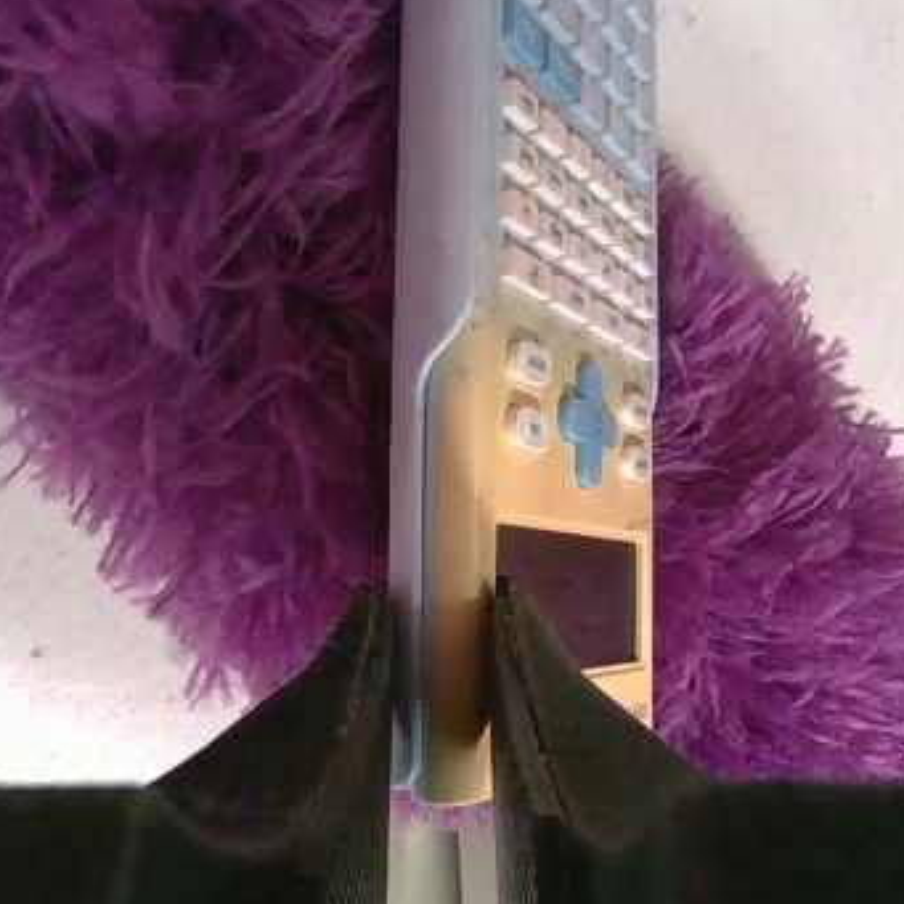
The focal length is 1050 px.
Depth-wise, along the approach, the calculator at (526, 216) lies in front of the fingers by 4 centimeters.
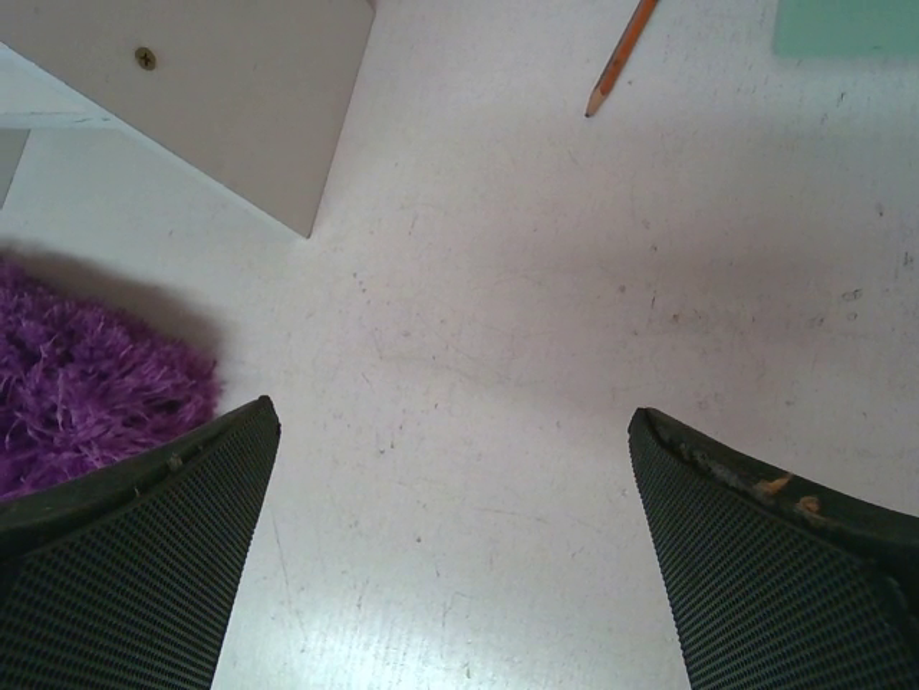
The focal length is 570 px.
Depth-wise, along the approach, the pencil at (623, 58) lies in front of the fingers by 19 centimeters.
